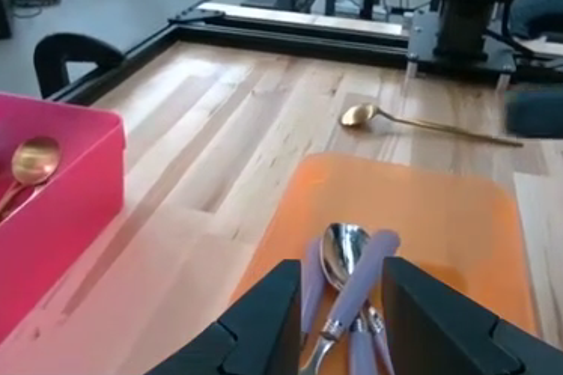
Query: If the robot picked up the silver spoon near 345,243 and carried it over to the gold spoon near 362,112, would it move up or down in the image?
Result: Up
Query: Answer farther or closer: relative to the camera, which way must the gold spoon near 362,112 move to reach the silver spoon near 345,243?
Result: Closer
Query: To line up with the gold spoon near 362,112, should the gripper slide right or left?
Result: Right
